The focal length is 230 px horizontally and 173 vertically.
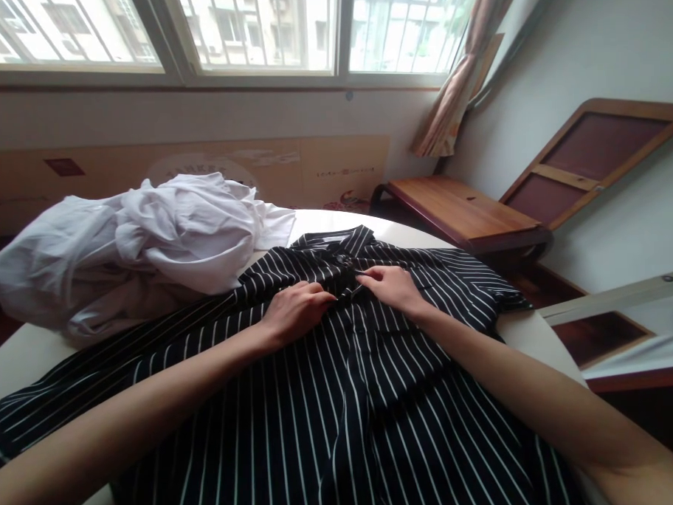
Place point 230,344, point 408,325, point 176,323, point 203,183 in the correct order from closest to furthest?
1. point 230,344
2. point 176,323
3. point 408,325
4. point 203,183

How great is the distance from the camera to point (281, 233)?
1.783 feet

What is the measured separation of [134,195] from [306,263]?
317 millimetres

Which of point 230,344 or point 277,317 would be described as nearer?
point 230,344

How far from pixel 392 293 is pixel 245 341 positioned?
0.669ft

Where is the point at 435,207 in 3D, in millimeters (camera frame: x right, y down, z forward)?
(488, -294, 1156)

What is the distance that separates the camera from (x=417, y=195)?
1.23m

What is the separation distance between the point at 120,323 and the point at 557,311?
105.4 cm

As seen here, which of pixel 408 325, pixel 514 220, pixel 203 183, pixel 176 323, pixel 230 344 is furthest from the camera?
pixel 514 220

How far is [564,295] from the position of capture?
3.863 feet

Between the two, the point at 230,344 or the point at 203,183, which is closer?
the point at 230,344

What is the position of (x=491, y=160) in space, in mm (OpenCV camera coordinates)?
(898, -702, 1364)

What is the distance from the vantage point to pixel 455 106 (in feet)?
3.85

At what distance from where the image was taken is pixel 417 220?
1.14 metres

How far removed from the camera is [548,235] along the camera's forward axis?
110.3cm

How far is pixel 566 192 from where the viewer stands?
107.7 cm

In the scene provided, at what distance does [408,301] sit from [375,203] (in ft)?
4.30

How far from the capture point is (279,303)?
0.33m

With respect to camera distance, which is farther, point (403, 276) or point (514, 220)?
point (514, 220)

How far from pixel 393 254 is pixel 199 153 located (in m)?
1.19

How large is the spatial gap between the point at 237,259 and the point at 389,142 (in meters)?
1.46

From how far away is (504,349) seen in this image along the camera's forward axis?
0.26m

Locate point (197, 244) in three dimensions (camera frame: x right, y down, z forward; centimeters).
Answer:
(-20.0, -1.6, 32.8)
